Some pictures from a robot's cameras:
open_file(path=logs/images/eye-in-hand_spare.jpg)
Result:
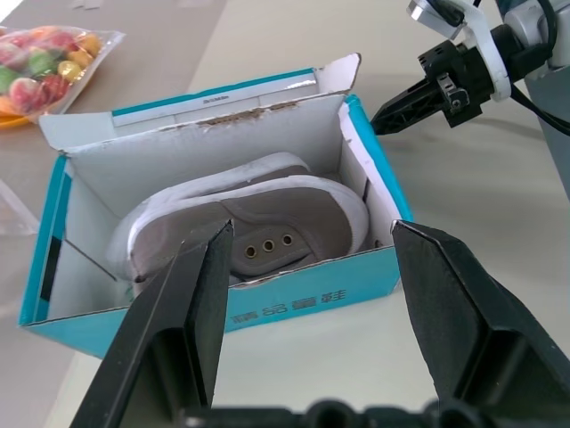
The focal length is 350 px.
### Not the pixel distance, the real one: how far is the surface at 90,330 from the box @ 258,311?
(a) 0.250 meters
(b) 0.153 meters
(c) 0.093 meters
(c) 0.093 meters

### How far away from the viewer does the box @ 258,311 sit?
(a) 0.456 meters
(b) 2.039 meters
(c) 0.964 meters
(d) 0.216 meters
(d) 0.216 meters

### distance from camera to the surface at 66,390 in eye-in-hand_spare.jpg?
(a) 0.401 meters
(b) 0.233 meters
(b) 0.233 meters

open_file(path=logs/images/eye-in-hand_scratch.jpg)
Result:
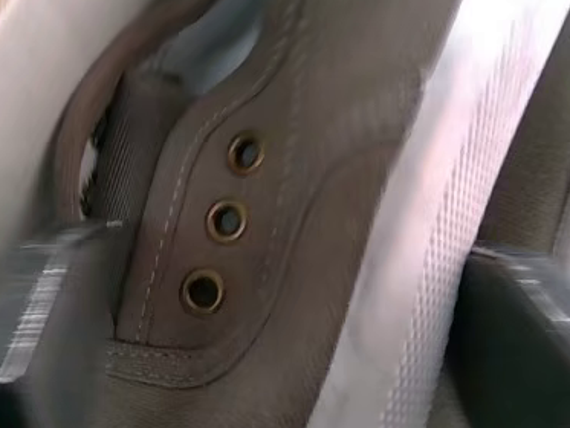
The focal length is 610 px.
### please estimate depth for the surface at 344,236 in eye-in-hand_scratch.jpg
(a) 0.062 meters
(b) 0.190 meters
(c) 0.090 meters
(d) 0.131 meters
(c) 0.090 meters

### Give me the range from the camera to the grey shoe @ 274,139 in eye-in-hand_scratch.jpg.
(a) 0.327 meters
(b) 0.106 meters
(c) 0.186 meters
(b) 0.106 meters

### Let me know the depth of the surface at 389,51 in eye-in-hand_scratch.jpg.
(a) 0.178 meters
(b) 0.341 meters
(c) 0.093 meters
(c) 0.093 meters

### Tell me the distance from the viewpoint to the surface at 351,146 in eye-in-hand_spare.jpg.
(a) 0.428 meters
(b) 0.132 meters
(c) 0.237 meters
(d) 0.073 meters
(c) 0.237 meters

